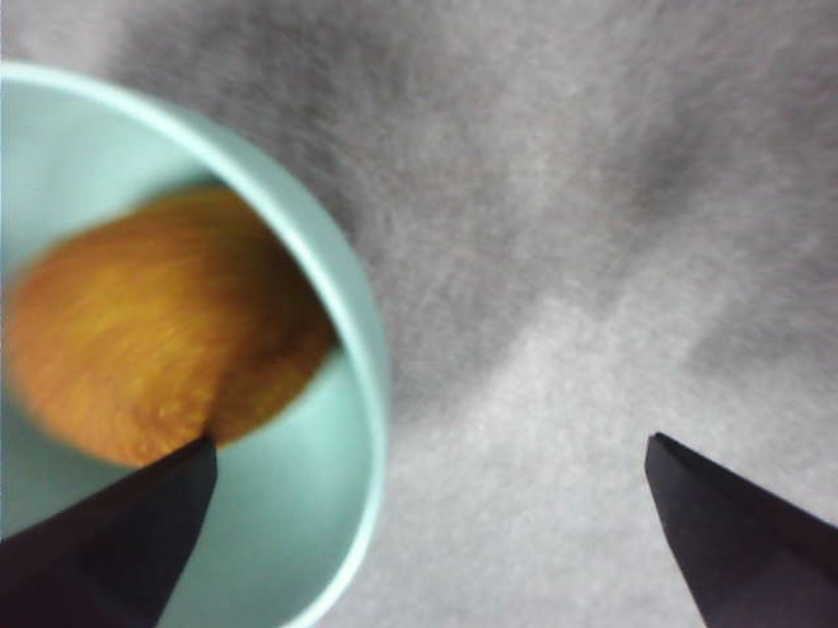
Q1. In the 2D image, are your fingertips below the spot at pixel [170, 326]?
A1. yes

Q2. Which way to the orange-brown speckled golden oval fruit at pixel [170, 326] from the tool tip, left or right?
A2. left

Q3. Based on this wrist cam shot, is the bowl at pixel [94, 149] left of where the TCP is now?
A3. yes

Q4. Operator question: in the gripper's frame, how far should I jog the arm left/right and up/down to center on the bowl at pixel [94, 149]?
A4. left: 0.067 meters, then up: 0.060 meters

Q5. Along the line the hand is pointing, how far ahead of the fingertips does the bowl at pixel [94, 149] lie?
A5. approximately 0.018 meters

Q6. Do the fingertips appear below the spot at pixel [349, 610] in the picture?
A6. no

